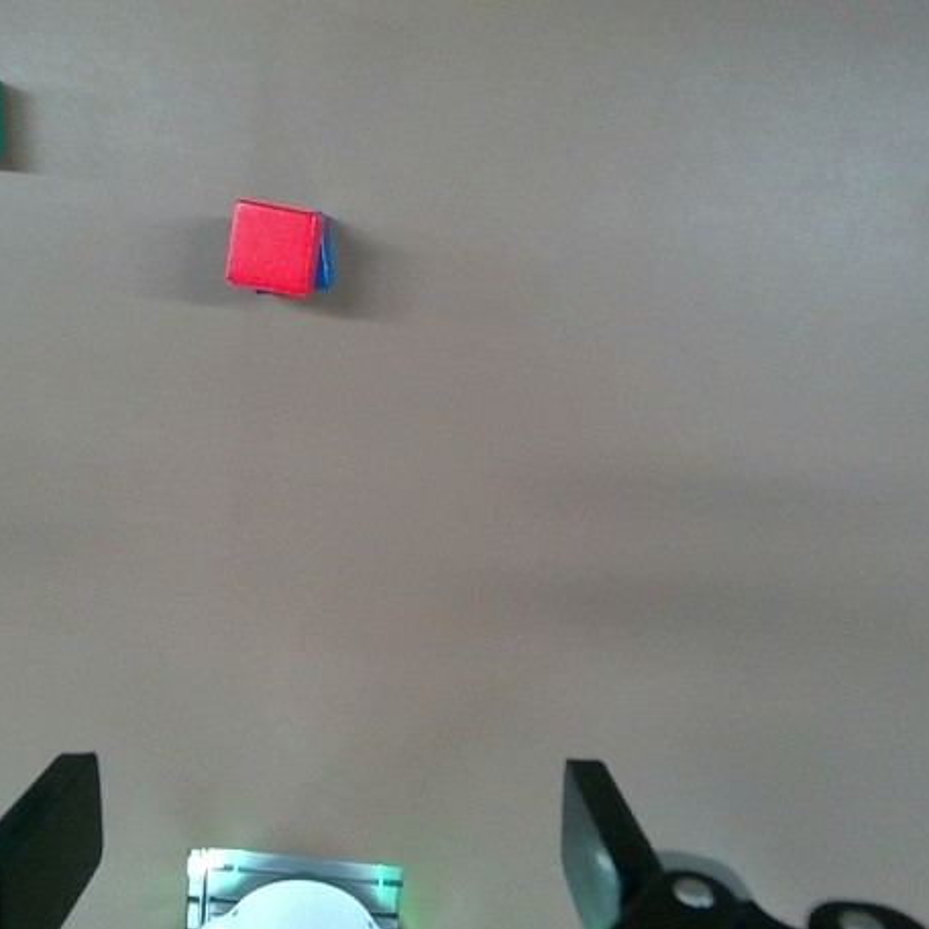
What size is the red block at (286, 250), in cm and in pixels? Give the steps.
Physical size ≈ 5.2 cm
Opposite edges: (231, 240), (317, 257)
Size in the image = sqrt((317 - 231)^2 + (257 - 240)^2) = 88 px
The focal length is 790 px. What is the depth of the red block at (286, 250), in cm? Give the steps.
Distance from the camera = focal length * physical size / size in the image = 790 * 5.2 / 88 = 46.7 cm
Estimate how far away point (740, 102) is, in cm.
53.5
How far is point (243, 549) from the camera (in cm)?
62.7
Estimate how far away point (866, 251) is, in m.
0.56
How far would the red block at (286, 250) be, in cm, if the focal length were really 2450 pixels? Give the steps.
Distance from the camera = focal length * physical size / size in the image = 2450 * 5.2 / 88 = 144.8 cm
